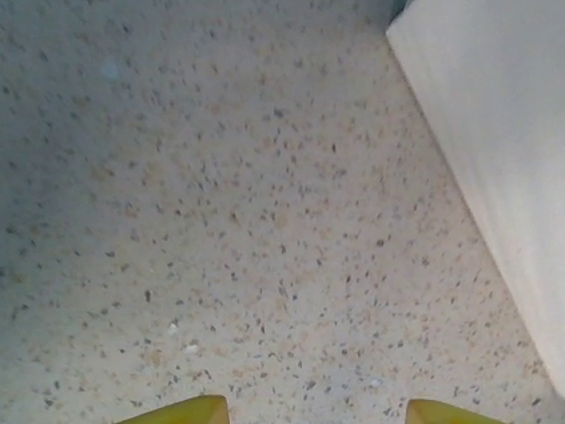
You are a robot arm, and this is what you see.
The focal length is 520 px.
the spot at pixel (325, 78) range from camera - 24.5 centimetres
the spot at pixel (346, 306) distance to camera - 22.8 centimetres
shallower of the spot at pixel (172, 327) and the spot at pixel (500, 288) - the spot at pixel (172, 327)
depth offset the spot at pixel (486, 313) relative to the spot at pixel (465, 83) - 3.5 centimetres
sensor-to-spot at pixel (302, 63) distance - 24.3 centimetres
